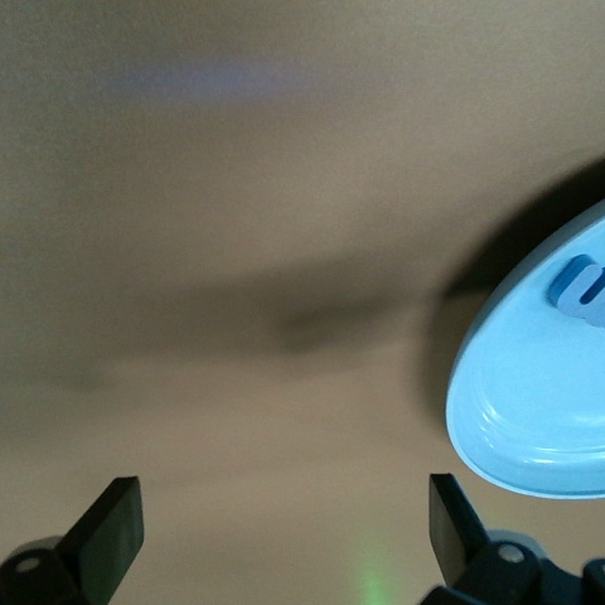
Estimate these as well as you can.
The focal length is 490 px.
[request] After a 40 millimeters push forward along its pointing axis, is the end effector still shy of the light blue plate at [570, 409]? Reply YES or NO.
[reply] YES
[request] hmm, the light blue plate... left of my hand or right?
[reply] right
